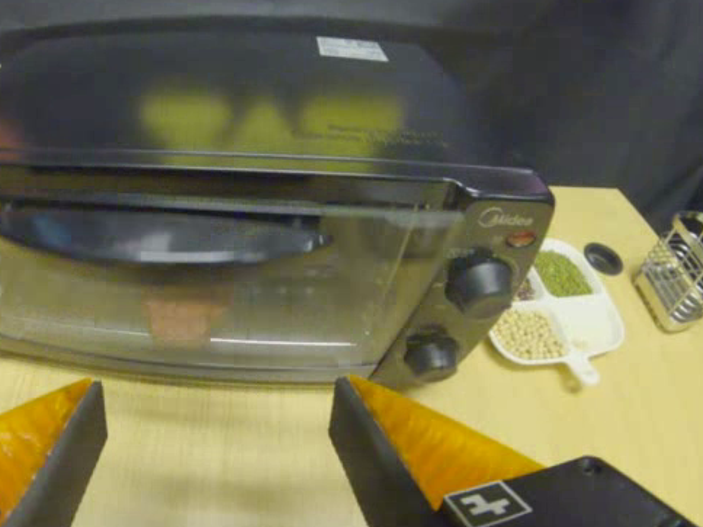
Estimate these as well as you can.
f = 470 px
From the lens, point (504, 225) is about twenty centimetres away.
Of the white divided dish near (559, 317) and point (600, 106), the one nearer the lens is the white divided dish near (559, 317).
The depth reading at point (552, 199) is twenty centimetres.
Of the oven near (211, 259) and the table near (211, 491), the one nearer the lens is the oven.
